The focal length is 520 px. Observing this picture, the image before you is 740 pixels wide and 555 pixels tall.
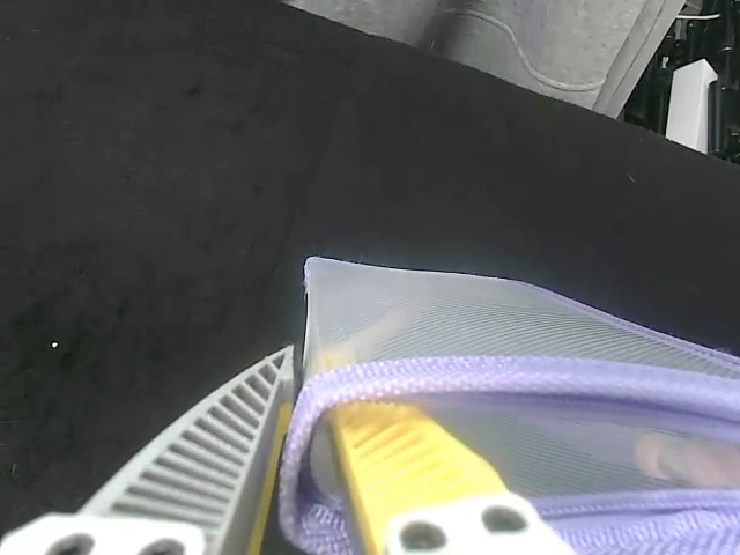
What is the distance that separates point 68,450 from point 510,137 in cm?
27.5

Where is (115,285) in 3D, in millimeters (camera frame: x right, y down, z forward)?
(-127, 7, 277)

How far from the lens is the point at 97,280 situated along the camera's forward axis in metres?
0.276

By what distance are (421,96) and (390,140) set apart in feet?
0.099

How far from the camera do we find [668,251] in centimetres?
27.9

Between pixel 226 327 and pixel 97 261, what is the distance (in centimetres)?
7.6

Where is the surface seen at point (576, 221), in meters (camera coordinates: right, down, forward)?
(0.115, -0.026, 0.278)

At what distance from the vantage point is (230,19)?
0.300 metres

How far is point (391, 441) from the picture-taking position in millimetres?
96

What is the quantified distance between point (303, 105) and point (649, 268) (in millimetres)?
206

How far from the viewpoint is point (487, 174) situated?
28.1 centimetres

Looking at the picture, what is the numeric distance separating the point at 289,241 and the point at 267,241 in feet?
0.058

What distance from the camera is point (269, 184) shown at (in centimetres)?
29.3

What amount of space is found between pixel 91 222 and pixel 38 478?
129 millimetres

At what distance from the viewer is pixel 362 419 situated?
10.2 centimetres

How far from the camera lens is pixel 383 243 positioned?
0.273 m

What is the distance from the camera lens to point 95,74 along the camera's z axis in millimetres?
301

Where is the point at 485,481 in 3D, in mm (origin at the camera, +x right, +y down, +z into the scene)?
(20, 34, 85)
